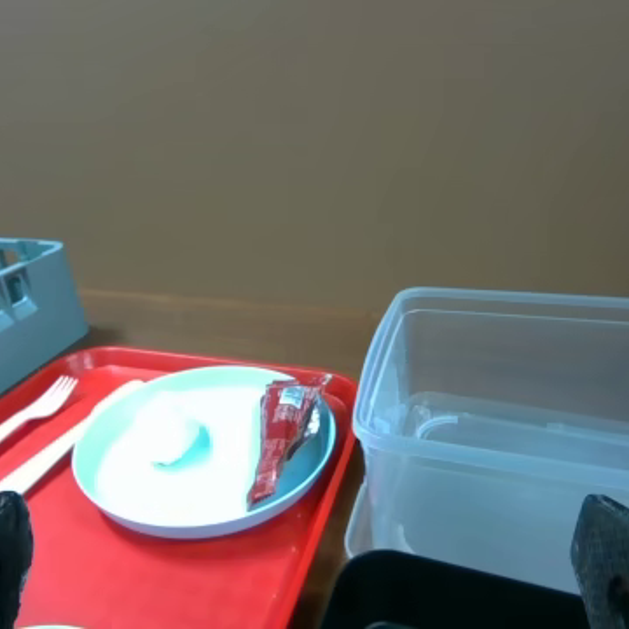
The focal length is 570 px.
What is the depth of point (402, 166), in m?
0.555
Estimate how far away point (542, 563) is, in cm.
27.2
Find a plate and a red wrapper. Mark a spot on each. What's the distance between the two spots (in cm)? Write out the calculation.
Plate: pixel (177, 500), depth ≈ 36.5 cm
Red wrapper: pixel (290, 399), depth ≈ 42.9 cm
Offset in the image plane ≈ 9.1 cm
Depth offset = 42.9 - 36.5 = 6.4 cm
Straight-line distance = √(offset in the image plane² + depth offset²) = √(9.1² + 6.4²) = 11.1 cm
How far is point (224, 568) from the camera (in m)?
0.318
